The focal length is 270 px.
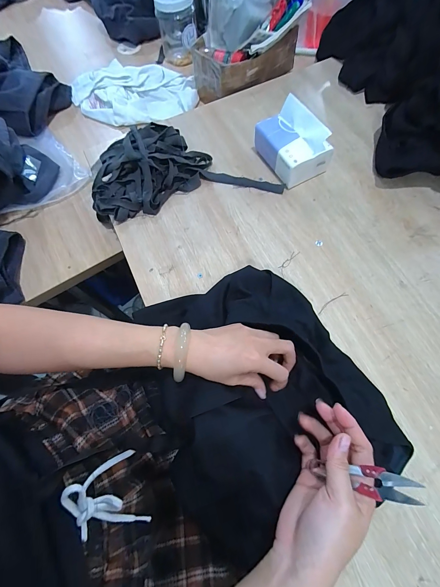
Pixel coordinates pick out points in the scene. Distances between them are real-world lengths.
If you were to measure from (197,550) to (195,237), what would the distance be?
438 mm

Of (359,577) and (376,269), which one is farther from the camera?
(376,269)

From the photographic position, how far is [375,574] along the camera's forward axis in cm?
29.4

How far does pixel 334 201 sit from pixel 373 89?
0.974 feet

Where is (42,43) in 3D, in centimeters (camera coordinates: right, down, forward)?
(-52.4, -73.7, 79.3)

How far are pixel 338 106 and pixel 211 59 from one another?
0.287 metres

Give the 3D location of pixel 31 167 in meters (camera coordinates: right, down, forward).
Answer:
(-0.402, -0.270, 0.575)

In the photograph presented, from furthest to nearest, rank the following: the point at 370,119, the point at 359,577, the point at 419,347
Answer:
the point at 370,119, the point at 419,347, the point at 359,577

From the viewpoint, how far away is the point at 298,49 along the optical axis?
68.6cm

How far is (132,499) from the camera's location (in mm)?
305

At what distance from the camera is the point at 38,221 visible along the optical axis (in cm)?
54.5

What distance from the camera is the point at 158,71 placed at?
656 millimetres

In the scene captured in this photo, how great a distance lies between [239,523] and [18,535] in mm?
224

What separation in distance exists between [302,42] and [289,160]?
514 millimetres

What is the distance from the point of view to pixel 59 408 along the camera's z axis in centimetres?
33.4

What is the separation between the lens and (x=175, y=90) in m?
0.654

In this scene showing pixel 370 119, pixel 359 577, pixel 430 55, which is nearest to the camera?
pixel 359 577

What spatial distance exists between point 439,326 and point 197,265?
0.370 metres

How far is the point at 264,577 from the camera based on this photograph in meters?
0.235

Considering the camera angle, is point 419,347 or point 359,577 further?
point 419,347

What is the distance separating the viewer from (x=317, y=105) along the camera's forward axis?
564mm

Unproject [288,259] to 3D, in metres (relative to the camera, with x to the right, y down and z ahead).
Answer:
(0.111, -0.056, 0.438)

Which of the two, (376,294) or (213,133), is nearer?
(376,294)
